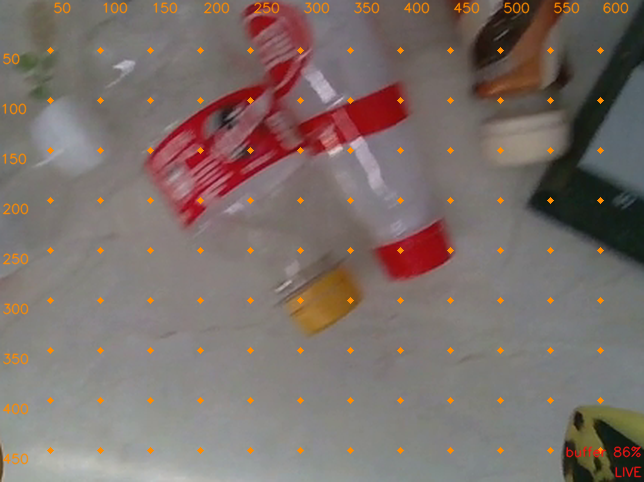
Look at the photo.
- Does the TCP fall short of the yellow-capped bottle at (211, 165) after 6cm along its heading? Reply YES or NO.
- YES.
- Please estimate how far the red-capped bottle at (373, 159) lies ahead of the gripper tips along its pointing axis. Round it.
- 15cm.
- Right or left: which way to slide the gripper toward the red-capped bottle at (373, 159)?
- Right.
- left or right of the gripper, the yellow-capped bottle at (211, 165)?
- Left.
